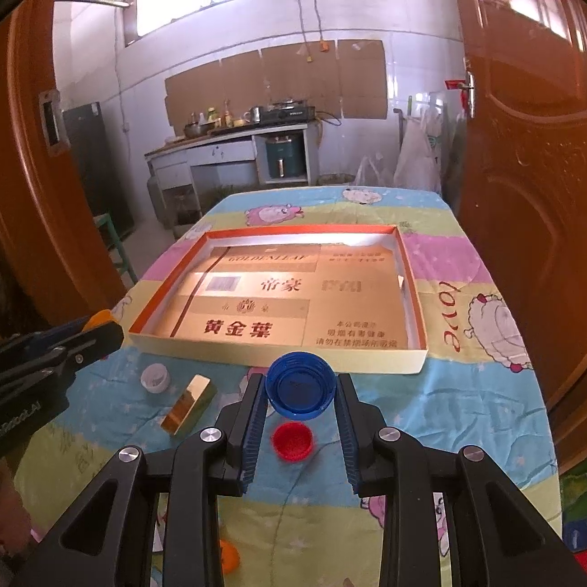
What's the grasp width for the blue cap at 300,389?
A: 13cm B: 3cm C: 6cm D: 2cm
B
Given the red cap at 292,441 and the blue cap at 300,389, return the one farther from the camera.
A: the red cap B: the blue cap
A
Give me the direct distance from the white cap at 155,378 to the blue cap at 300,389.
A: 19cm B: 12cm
A
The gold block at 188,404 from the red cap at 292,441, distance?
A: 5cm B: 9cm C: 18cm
B
